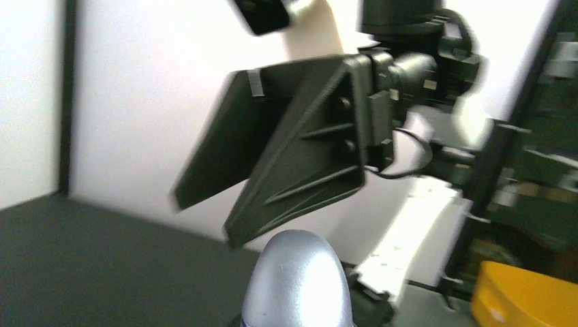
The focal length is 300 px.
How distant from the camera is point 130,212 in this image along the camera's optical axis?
28.90 inches

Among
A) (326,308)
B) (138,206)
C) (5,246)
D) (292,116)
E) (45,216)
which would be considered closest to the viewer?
(326,308)

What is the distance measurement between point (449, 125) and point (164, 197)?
65.1 centimetres

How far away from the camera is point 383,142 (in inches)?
6.35

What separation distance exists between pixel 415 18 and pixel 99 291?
1.884ft

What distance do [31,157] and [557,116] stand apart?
44.99 inches

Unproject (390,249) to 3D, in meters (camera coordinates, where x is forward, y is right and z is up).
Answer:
(0.417, 0.139, -0.118)

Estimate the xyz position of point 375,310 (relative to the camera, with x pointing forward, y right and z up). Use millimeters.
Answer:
(377, 108, -185)

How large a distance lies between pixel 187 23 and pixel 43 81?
1.164ft

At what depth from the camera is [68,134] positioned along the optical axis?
0.739 metres

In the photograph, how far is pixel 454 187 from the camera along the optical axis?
0.435 metres

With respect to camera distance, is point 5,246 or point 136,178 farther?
point 136,178

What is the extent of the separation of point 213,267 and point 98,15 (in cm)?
62.1

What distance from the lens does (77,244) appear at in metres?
0.575

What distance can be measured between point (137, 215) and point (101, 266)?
208mm

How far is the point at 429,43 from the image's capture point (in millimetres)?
221

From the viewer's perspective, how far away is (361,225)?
28.03 inches

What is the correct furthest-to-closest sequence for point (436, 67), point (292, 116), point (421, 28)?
point (436, 67), point (421, 28), point (292, 116)

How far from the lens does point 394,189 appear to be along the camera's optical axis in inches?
26.86

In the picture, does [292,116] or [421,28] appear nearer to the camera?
[292,116]

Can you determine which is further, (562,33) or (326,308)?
(562,33)

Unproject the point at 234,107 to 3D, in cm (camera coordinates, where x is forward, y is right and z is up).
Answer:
(17.6, -3.4, 3.4)

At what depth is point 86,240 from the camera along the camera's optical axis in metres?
0.593
